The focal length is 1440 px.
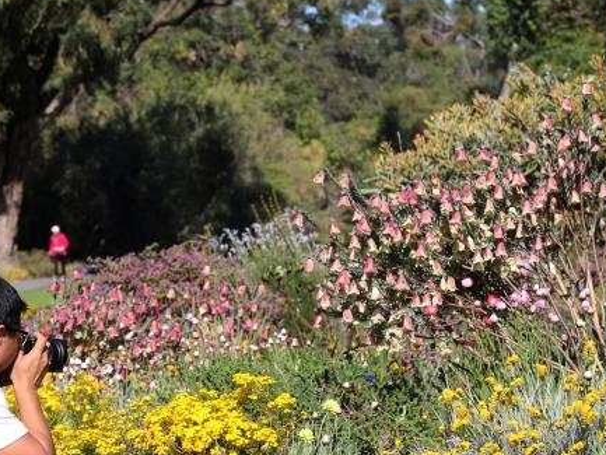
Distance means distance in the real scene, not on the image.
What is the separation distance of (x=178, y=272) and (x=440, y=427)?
5761 mm

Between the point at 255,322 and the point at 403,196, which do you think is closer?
the point at 403,196

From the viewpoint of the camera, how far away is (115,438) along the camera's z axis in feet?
19.2

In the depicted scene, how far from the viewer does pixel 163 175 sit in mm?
45796

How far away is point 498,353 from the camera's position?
7510 millimetres

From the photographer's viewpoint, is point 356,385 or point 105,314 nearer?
point 356,385

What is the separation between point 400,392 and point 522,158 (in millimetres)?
1761

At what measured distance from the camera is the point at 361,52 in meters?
78.9

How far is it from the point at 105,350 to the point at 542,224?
14.7ft

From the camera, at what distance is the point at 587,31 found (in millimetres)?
47266

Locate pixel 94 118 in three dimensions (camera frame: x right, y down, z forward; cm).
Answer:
(-679, -355, 4683)

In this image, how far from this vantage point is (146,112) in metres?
46.8

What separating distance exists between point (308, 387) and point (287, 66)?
58.2m

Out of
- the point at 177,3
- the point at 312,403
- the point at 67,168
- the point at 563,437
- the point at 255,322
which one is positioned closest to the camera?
the point at 563,437

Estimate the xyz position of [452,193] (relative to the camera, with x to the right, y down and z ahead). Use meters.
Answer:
(0.80, -0.18, 7.75)

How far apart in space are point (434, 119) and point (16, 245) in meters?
35.5

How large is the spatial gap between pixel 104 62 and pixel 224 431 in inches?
1139

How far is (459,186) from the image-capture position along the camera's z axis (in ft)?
26.4

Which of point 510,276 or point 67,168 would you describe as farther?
point 67,168

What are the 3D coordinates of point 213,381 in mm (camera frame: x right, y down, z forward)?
(-475, 816, 7627)

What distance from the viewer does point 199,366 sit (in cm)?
821

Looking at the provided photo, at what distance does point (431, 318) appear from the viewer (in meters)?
7.89

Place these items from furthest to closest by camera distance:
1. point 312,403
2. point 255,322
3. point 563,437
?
point 255,322 > point 312,403 > point 563,437
